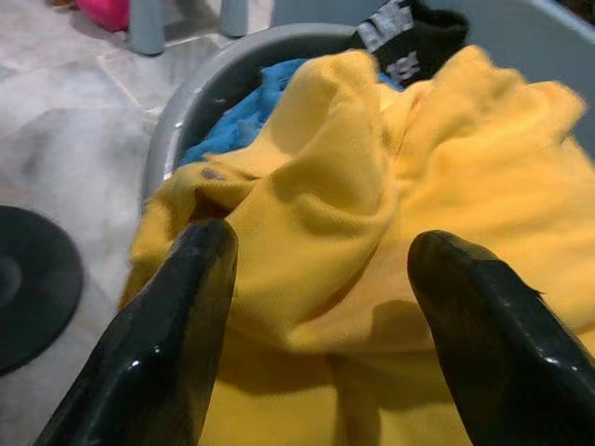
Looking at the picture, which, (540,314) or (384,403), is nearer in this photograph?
(540,314)

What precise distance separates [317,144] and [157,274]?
66 mm

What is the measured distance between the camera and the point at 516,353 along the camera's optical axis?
0.197 feet

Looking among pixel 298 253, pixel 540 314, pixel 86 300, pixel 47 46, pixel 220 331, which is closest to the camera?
pixel 540 314

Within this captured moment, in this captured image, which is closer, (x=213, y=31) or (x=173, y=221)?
(x=173, y=221)

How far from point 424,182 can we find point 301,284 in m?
0.088

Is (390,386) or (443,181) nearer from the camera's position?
(390,386)

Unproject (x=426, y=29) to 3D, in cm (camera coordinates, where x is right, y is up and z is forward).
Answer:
(9.6, 14.6, 28.6)

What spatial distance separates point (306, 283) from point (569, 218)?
11.2 cm

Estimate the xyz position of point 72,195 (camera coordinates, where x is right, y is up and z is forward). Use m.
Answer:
(-0.477, 0.055, 0.791)

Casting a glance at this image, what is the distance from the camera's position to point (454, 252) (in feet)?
0.274

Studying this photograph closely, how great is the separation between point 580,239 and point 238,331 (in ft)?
0.423

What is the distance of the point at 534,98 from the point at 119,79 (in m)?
0.963

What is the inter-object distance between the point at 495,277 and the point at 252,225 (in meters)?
0.066

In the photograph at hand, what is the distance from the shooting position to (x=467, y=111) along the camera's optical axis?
177mm

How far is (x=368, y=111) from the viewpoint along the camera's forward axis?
0.134 m

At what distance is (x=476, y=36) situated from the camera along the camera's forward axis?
323 mm

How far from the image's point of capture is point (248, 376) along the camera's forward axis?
0.109 meters

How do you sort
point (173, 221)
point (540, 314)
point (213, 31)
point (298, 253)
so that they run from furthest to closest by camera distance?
point (213, 31)
point (173, 221)
point (298, 253)
point (540, 314)

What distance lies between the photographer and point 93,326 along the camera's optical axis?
692 millimetres

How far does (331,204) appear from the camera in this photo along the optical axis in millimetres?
117

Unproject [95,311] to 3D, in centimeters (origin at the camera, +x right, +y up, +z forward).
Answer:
(-38.2, -16.8, 70.5)

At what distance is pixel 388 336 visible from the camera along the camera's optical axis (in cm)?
10.9
